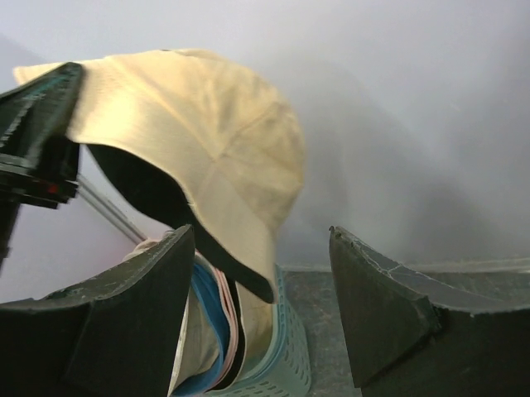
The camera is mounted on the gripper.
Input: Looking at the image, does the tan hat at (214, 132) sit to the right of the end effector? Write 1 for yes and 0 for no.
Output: 0
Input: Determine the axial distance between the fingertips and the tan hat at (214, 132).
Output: Approx. 11.5 cm.
